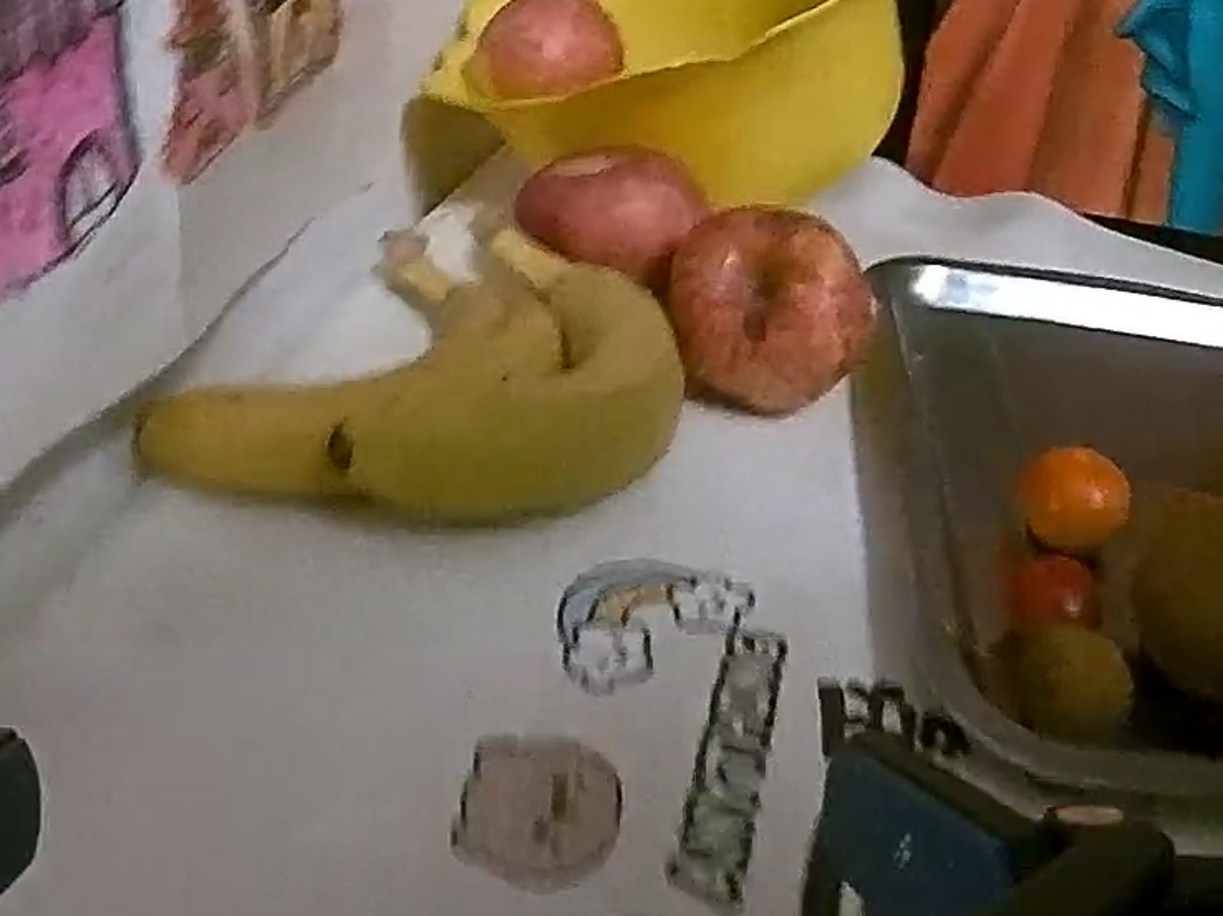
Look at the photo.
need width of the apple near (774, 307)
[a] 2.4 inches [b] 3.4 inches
a

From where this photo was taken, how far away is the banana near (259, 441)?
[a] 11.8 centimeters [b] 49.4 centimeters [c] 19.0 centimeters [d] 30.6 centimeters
d

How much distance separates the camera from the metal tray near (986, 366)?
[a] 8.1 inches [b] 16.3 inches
b

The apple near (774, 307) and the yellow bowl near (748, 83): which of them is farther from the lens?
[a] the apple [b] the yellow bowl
b

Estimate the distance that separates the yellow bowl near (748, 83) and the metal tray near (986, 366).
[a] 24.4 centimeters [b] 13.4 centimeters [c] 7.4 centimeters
b

